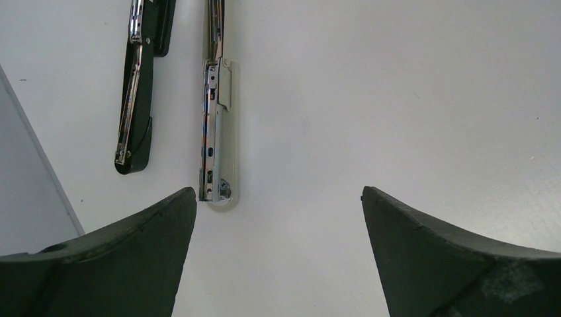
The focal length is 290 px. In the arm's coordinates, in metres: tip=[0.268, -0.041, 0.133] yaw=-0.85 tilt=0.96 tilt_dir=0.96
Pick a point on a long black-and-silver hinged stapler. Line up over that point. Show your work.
Long black-and-silver hinged stapler: pixel (141, 99)
Going straight down, the gripper lands at: (321, 183)
Error right in the picture ≈ -0.189 m
Error up in the picture ≈ 0.089 m
Picture right, in the arm's axes = (cos(yaw), sin(yaw)) = (cos(-0.85), sin(-0.85)) = (0.660, -0.751)
Picture up, in the arm's axes = (-sin(yaw), cos(yaw)) = (0.751, 0.660)
Move = error right · picture right + error up · picture up = -0.189 · (0.660, -0.751) + 0.089 · (0.751, 0.660) = (-0.058, 0.201) m
Goal = tip + move = (0.268, -0.041) + (-0.058, 0.201) = (0.210, 0.160) m
Length of the move = √((-0.058)² + 0.201²) = 0.209 m
Lined up before moving (within 0.02 m)? 0.209 ≥ 0.02, so no
